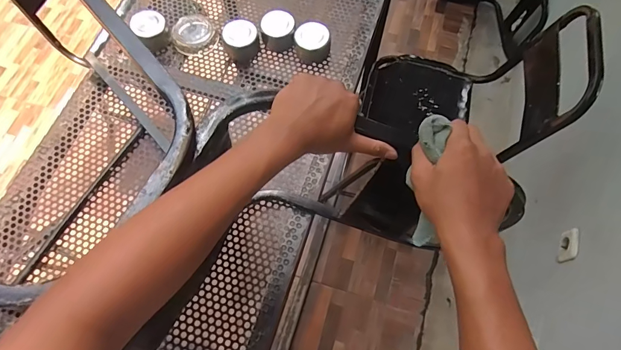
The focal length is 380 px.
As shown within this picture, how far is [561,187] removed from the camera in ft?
3.432

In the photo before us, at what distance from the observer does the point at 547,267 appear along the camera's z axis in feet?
3.366

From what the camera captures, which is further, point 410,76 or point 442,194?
point 410,76

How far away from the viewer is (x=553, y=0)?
1.431 metres

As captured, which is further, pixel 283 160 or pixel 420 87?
pixel 420 87

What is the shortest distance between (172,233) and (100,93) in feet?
2.382

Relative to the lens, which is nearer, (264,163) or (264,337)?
(264,163)

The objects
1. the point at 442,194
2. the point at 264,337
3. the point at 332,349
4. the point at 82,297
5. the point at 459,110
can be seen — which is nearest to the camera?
the point at 82,297

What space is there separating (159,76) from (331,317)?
3.864 ft

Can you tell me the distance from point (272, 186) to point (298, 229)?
10.4 cm

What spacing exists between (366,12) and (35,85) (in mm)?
1706

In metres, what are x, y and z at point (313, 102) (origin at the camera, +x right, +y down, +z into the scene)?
(0.003, -0.077, 0.409)

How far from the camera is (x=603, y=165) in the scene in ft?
3.056

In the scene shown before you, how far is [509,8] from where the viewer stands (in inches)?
72.97

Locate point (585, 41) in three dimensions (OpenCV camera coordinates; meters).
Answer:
(0.579, -0.280, 0.802)

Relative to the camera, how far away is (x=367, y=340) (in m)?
1.338

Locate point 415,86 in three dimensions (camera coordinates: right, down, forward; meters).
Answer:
(0.325, -0.275, 1.182)

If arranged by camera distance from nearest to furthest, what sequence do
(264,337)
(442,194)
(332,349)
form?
1. (442,194)
2. (264,337)
3. (332,349)

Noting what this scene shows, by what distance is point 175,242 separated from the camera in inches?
11.67

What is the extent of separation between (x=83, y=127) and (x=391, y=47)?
1403 millimetres

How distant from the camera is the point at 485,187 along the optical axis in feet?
1.152

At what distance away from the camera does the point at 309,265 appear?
140.0 centimetres

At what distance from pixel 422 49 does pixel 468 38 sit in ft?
0.764
